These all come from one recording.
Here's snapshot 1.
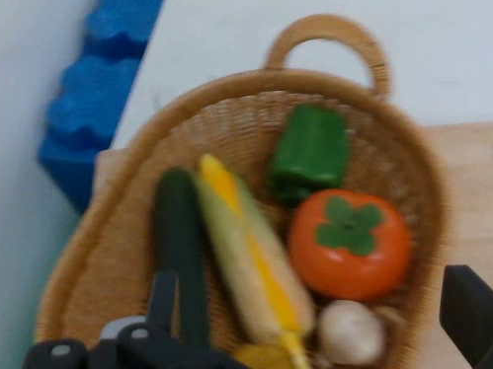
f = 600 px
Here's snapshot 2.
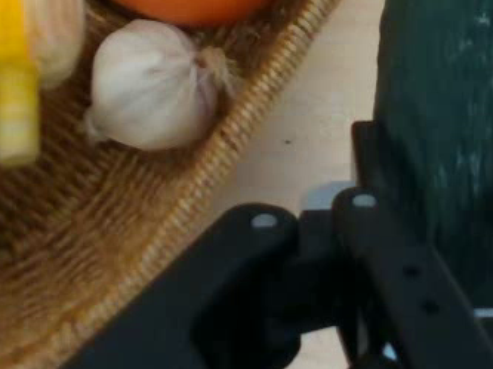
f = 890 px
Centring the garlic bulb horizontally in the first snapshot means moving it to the left.
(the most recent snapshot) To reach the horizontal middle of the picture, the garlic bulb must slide right.
